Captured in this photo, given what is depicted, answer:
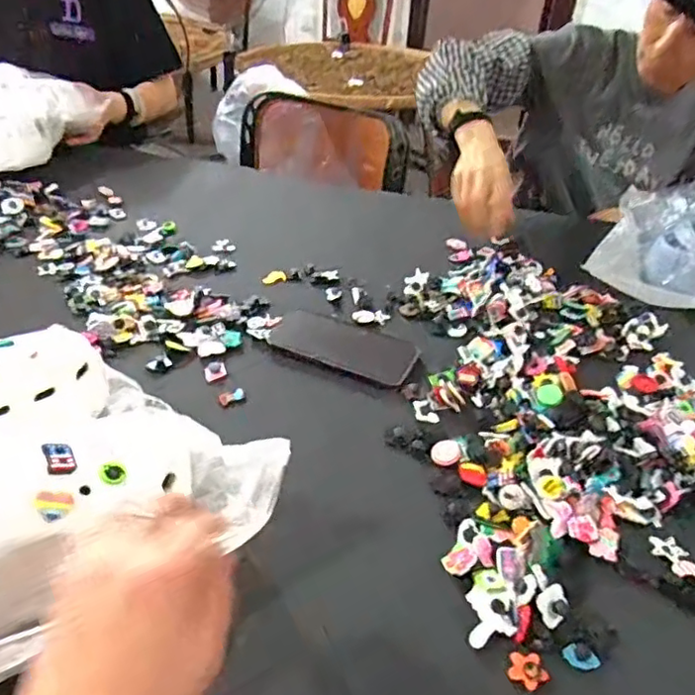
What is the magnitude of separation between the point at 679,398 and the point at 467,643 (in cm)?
38.0

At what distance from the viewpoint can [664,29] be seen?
960 mm

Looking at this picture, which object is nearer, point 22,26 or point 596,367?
point 596,367

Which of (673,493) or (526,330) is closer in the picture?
(673,493)

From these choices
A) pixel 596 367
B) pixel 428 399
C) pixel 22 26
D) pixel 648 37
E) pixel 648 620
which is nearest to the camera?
pixel 648 620

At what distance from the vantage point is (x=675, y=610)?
461mm

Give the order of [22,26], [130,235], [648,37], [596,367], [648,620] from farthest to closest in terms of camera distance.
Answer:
[22,26] > [648,37] > [130,235] > [596,367] > [648,620]

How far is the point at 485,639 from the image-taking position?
0.434m

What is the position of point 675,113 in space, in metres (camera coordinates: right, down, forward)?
(0.581, -0.414, 1.102)

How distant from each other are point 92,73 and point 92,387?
958mm

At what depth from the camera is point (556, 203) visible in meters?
1.188

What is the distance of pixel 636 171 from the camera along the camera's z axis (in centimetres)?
117.3

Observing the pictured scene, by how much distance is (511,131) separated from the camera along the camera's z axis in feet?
3.886

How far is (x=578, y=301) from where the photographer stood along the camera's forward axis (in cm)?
80.6

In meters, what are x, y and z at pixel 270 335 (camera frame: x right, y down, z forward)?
(-0.087, -0.014, 0.708)

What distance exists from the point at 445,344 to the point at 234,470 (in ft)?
1.048

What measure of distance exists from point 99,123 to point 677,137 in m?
1.030

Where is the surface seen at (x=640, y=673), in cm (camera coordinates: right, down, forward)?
(20.1, 22.5, 42.9)

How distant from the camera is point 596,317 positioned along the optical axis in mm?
794

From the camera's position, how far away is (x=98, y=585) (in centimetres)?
27.5

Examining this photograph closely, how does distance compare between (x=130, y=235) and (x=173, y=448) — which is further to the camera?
(x=130, y=235)

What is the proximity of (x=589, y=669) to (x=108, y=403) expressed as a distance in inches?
17.69

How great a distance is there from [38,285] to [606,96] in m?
0.979
